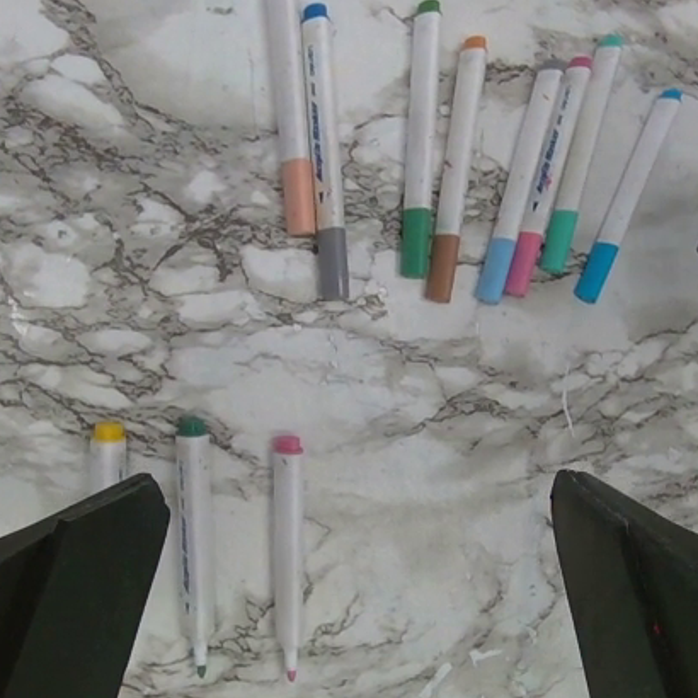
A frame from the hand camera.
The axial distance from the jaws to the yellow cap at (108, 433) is 8 centimeters.
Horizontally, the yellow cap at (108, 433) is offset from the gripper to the left.
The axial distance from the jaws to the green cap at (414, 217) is 18 centimeters.
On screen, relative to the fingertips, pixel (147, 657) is lower.
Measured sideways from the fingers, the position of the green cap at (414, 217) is 2 centimeters right.
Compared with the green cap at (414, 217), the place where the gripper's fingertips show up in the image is lower.
